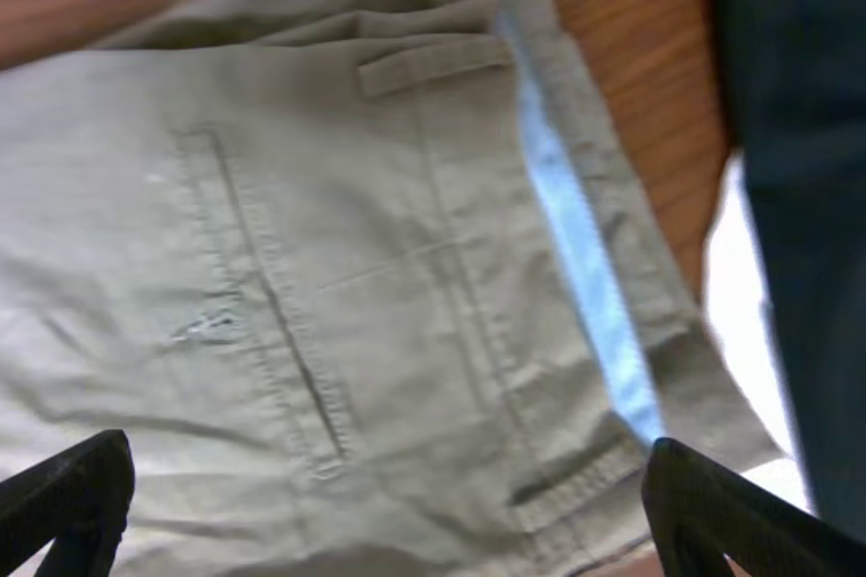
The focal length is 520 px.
Q1. Do you know how far the fingertips are from the khaki cloth located at (217, 249) (cm)? Answer in a sentence.
A1. The gap from the gripper tips to the khaki cloth located at (217, 249) is around 14.7 centimeters.

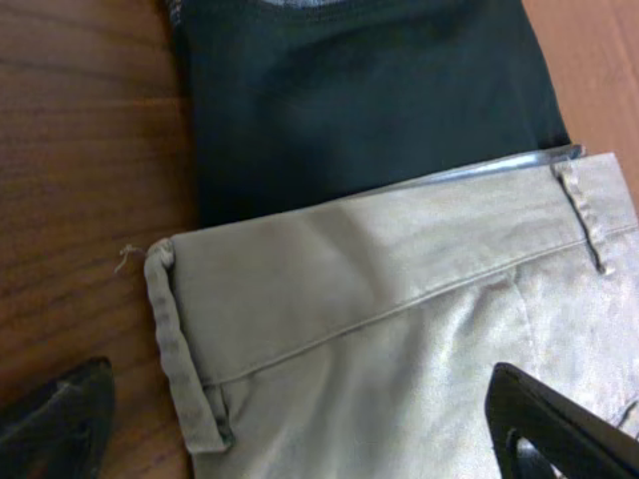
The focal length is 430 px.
Q2. Do you know how far the fingertips are from the grey shorts located at (344, 308) (cm)? Answer in a sentence.
A2. The gap from the gripper tips to the grey shorts located at (344, 308) is around 3.0 centimeters.

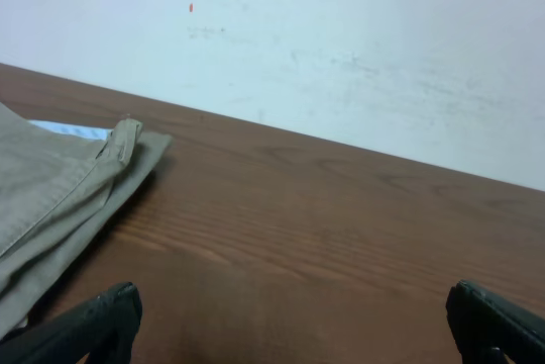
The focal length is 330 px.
Q3. Do you know how far the fingertips are from the khaki cloth located at (55, 180) (cm)? Answer in a sentence.
A3. The gap from the gripper tips to the khaki cloth located at (55, 180) is around 26.9 centimeters.

